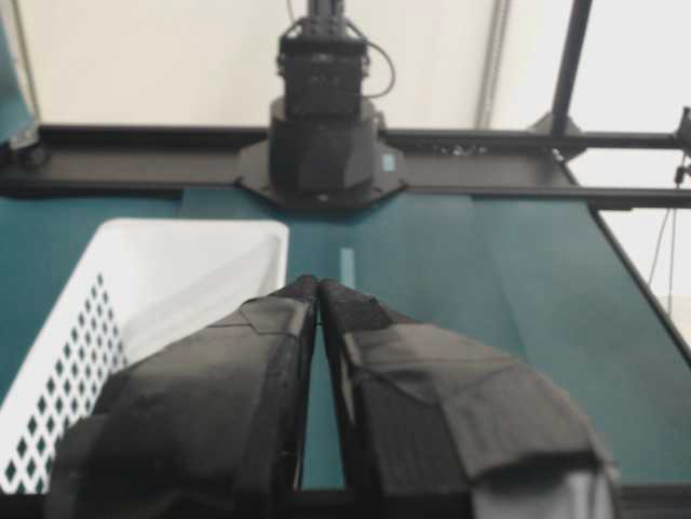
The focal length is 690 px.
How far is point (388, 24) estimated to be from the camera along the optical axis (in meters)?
1.382

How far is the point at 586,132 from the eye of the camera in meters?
0.946

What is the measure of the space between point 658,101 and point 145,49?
42.77 inches

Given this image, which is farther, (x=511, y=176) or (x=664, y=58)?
(x=664, y=58)

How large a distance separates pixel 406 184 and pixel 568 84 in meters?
0.275

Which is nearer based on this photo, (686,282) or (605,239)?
(605,239)

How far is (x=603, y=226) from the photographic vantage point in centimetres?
79.1

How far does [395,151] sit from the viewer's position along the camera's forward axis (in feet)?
2.943

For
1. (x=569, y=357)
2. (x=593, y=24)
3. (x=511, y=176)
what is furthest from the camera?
(x=593, y=24)

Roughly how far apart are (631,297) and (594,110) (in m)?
0.919

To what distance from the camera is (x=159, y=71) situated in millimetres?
1433

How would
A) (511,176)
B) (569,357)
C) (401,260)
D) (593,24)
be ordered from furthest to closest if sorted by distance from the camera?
(593,24) > (511,176) > (401,260) > (569,357)

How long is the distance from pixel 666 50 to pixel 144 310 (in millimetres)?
1289

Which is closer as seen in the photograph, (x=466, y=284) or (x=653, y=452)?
(x=653, y=452)

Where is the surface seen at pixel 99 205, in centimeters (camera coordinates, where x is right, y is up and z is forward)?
(-27.5, 5.8, 81.0)

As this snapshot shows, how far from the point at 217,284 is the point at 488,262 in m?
0.304

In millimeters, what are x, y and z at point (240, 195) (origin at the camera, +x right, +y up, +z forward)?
(-111, 72, 822)

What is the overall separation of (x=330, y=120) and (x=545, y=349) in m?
0.345

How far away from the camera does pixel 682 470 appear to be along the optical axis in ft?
1.596

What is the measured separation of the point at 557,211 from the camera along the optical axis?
0.820 meters

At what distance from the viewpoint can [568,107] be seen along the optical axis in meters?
0.924

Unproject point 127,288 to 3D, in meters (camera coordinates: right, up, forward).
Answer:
(-0.162, -0.026, 0.542)

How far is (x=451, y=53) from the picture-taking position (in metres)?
1.413
